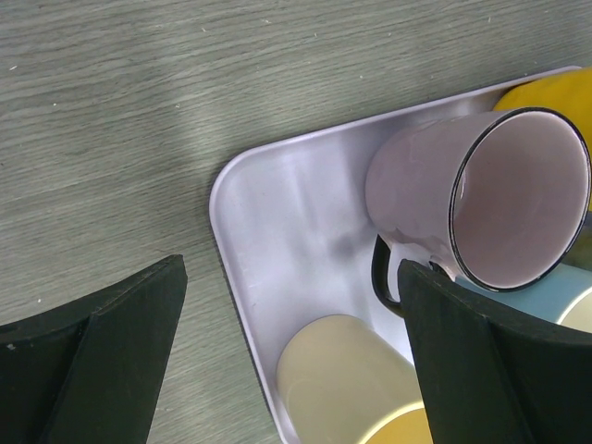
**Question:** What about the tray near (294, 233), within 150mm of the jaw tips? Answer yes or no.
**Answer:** yes

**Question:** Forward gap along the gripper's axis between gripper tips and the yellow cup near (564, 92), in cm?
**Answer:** I'd say 11.3cm.

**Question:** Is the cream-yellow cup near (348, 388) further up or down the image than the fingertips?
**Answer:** In the image, the cream-yellow cup near (348, 388) appears further down.

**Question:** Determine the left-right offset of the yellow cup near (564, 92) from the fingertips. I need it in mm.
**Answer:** Close to 160mm right.

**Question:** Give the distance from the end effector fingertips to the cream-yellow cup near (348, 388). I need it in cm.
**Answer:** My estimate: 7.8cm.

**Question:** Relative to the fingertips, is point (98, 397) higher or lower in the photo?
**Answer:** Point (98, 397) is lower in the photo.

